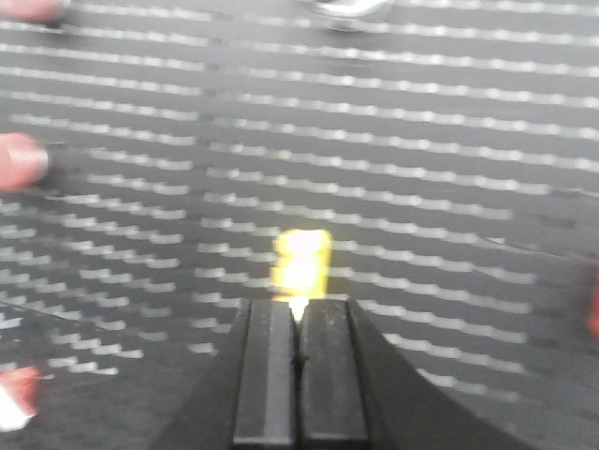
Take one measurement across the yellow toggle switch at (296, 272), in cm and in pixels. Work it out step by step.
True size ~ 3.7 cm
Opposite edges: (271, 270), (328, 276)
Apparent size = sqrt((328 - 271)**2 + (276 - 270)**2) = 57 px
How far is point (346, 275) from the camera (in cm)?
27.9
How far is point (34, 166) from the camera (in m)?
0.32
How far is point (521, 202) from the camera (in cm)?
25.8
